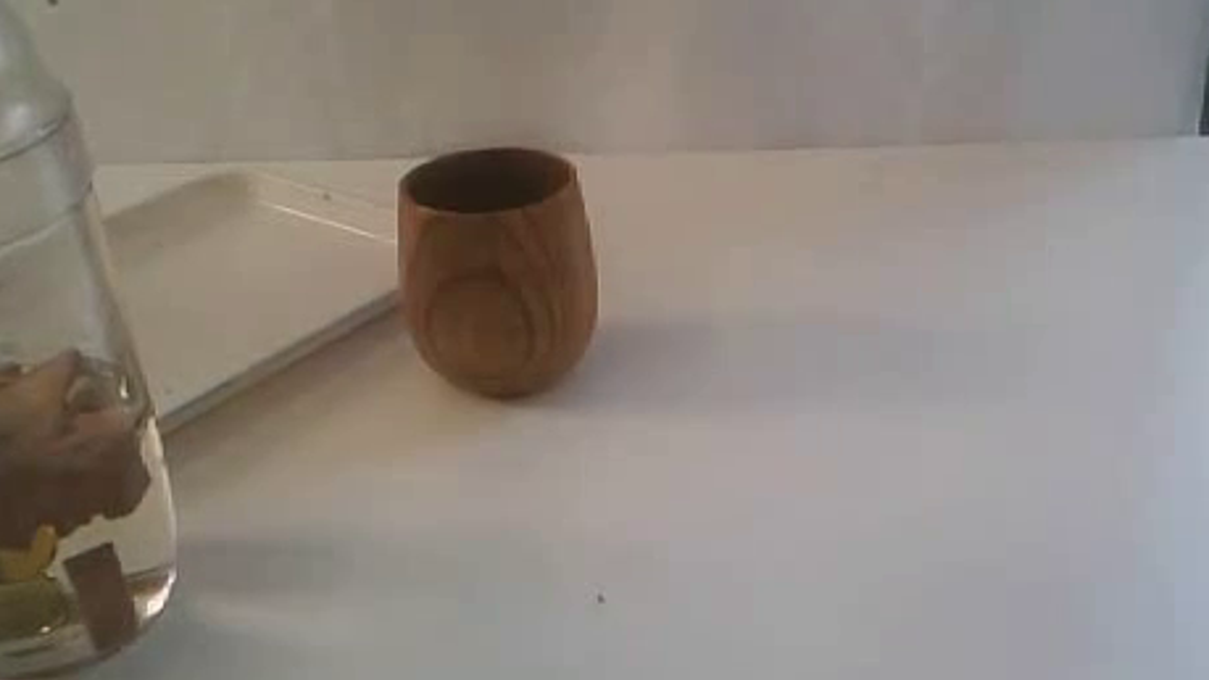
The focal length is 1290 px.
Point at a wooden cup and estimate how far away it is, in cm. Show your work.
Position in the image: (493, 233)
Endpoints: (499, 148), (499, 396)
Size in pixels = 396 - 148 = 248 px
Real size ≈ 9.0 cm
Distance = focal length · real size / size in pixels = 1290 · 9.0 / 248 = 46.8 cm
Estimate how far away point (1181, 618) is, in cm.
35.9
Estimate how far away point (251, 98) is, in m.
0.686
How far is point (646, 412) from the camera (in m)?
0.469
